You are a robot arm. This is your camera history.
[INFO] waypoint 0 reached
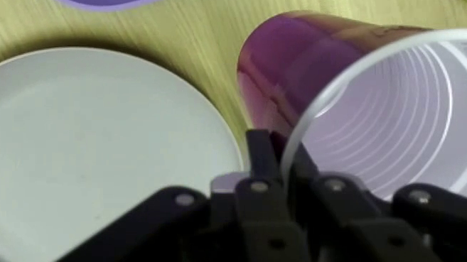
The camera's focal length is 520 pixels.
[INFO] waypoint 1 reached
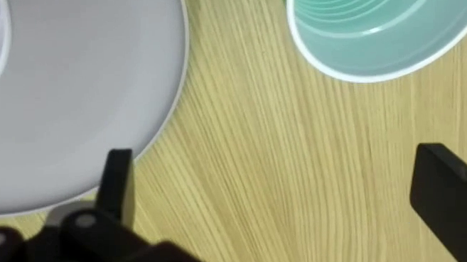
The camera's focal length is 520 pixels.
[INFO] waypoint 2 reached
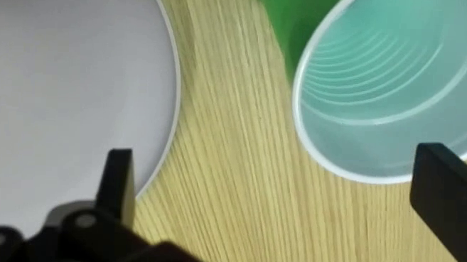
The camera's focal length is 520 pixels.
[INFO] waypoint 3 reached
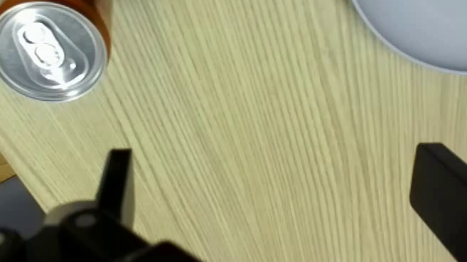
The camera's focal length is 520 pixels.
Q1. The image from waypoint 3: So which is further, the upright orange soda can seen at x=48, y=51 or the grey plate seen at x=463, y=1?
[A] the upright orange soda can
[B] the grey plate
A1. B

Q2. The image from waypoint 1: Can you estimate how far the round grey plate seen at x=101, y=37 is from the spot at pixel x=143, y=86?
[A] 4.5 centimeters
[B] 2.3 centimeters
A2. A

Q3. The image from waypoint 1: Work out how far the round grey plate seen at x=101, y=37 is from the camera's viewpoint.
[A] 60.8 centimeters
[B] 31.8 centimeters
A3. B

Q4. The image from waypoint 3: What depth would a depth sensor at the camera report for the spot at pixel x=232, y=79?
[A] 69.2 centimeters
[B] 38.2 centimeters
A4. B

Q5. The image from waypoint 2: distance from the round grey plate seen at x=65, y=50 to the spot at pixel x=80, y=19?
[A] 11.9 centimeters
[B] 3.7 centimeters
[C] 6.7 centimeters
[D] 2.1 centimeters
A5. D

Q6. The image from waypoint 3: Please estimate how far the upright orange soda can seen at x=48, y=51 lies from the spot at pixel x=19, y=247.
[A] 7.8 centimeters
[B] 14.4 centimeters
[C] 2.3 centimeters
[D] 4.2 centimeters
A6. B

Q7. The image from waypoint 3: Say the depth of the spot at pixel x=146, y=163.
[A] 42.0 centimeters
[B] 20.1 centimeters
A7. A

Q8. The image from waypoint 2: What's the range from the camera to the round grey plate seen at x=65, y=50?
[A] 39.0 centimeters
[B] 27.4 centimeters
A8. B

